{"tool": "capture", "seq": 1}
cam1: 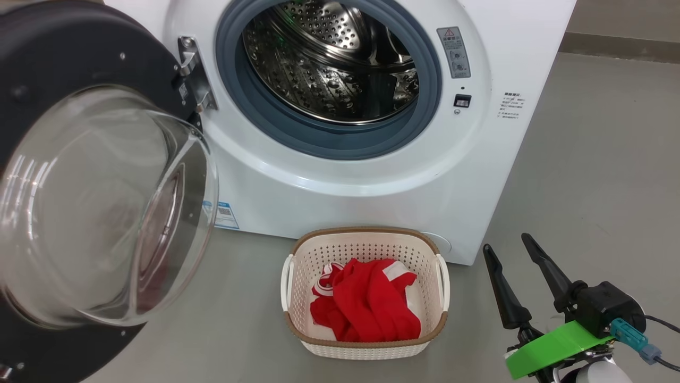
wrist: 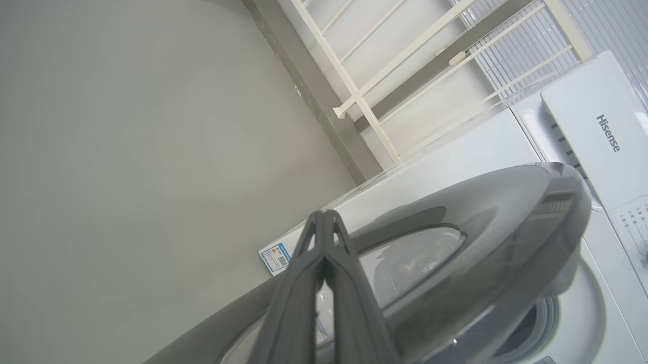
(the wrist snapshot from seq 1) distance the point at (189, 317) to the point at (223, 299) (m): 0.088
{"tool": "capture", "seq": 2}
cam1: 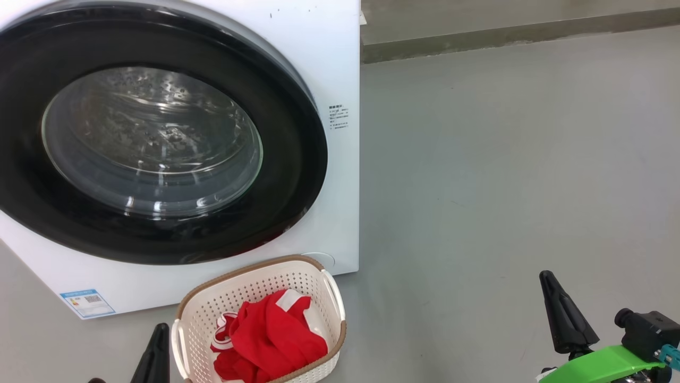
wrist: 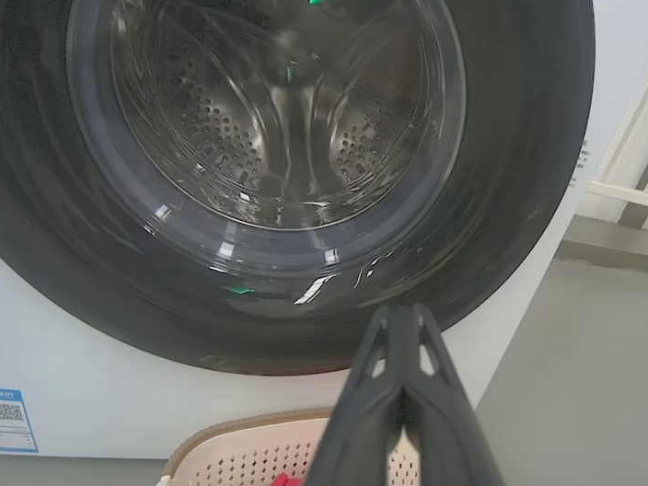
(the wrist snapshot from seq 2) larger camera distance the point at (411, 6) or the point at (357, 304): point at (357, 304)
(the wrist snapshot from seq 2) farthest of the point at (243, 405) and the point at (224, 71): point at (243, 405)
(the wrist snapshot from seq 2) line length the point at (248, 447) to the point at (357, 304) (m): 0.196
